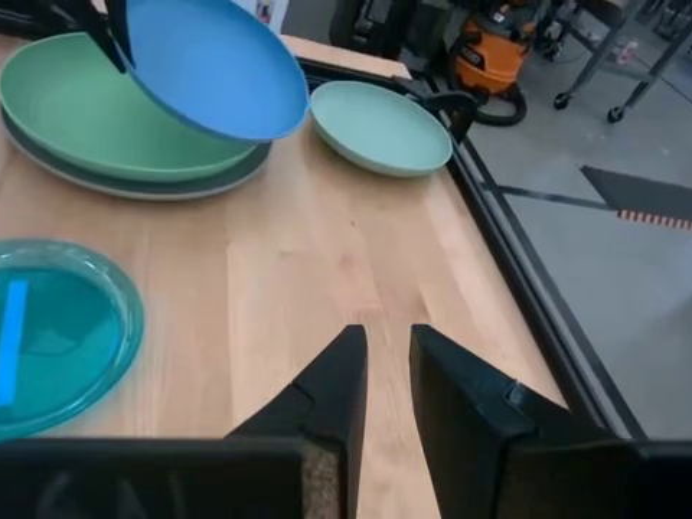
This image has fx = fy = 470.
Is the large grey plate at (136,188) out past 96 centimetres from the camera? No.
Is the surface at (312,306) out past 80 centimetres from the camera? No.
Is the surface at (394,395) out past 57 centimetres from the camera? No.
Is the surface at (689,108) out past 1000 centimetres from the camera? No.
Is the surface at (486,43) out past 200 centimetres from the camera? Yes.
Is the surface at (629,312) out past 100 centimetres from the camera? Yes.
